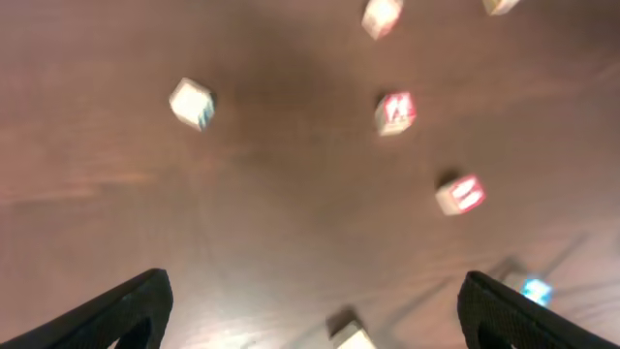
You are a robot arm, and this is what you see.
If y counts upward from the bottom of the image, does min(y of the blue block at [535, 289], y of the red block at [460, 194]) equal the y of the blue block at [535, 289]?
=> yes
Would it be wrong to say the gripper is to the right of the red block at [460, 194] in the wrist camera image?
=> yes
